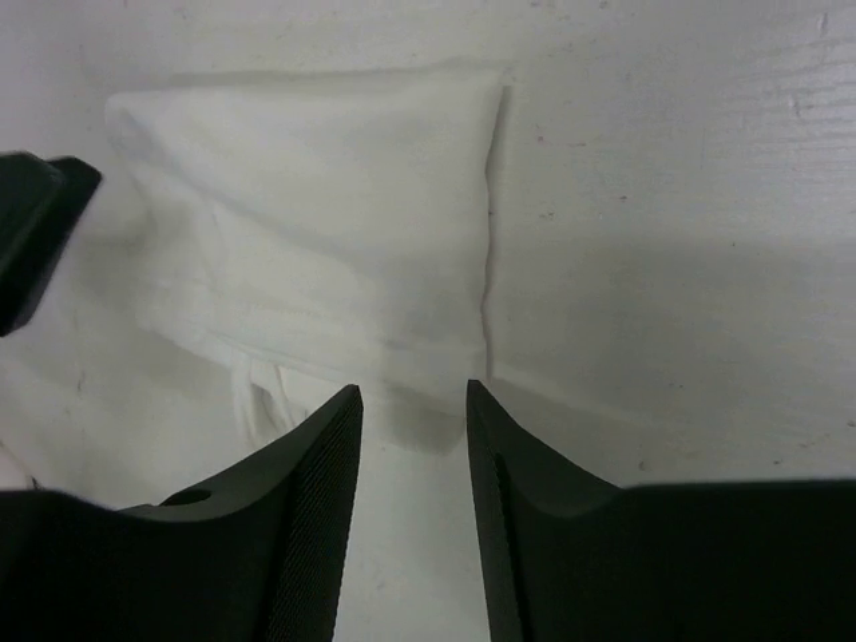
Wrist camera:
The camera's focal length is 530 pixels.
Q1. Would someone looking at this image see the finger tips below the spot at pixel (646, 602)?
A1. no

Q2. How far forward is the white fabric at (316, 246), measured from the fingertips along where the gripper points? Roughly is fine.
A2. 6 centimetres

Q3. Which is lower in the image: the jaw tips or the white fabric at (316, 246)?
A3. the jaw tips

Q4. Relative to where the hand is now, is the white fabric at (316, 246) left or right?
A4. left

